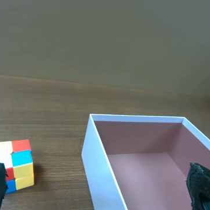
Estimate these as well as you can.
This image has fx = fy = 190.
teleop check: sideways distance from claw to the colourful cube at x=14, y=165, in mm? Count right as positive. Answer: -105
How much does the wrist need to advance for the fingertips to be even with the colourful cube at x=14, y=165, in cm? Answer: 10.9
